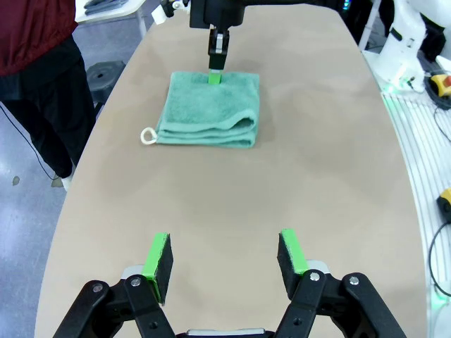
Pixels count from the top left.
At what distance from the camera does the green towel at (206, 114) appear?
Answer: about 17.1 in
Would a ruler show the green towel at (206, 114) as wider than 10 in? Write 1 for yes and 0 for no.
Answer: 0
